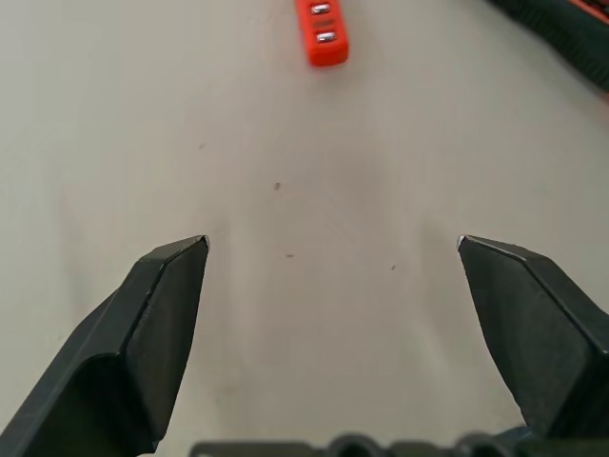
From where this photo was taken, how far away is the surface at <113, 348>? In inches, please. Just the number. 2.3
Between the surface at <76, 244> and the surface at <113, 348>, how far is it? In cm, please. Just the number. 10.3
